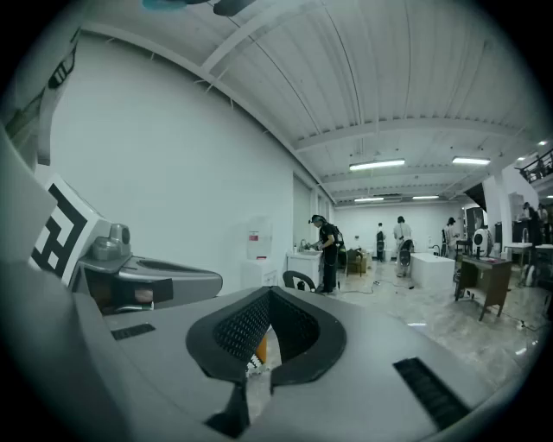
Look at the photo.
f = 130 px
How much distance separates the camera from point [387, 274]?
I'd estimate 272.3 centimeters.

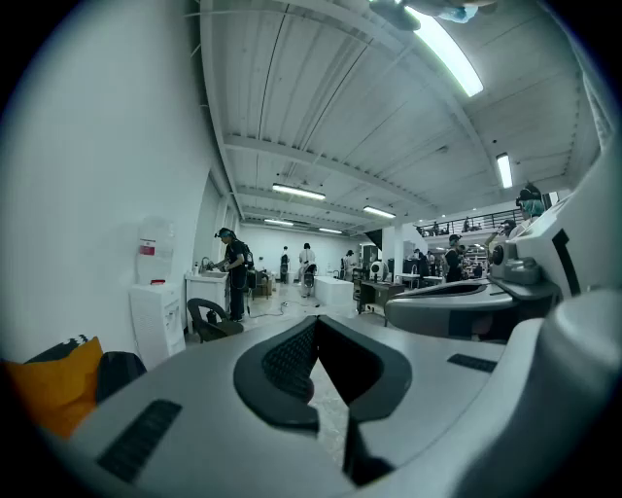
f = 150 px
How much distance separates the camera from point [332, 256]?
I'd estimate 467.7 centimeters.

